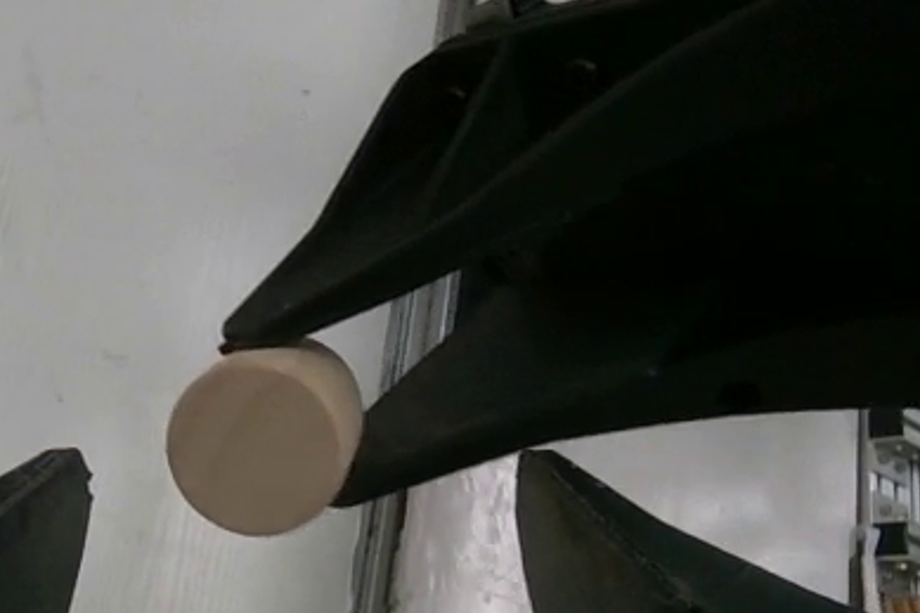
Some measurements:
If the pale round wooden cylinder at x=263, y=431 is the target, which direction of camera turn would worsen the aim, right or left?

Right.

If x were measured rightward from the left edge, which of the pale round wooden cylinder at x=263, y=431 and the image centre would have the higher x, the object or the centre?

The centre.

